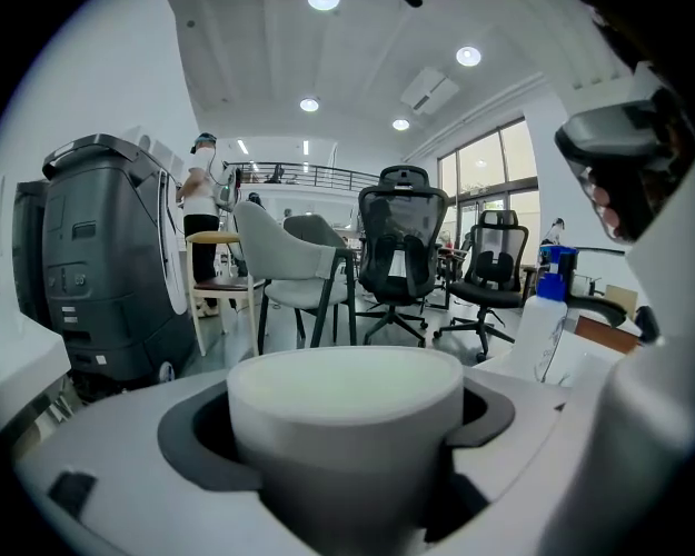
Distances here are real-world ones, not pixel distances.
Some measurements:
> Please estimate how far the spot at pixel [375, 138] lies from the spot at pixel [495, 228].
Approximately 5768 millimetres
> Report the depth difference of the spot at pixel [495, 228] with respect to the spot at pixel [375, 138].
Approximately -3690 millimetres
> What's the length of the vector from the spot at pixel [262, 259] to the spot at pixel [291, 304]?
Approximately 198 millimetres
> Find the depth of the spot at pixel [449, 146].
Approximately 4061 millimetres
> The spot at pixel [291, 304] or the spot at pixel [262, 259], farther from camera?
The spot at pixel [291, 304]
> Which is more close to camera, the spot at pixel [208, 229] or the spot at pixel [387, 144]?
The spot at pixel [208, 229]
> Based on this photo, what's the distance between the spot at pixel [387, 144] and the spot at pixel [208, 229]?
Approximately 6317 millimetres
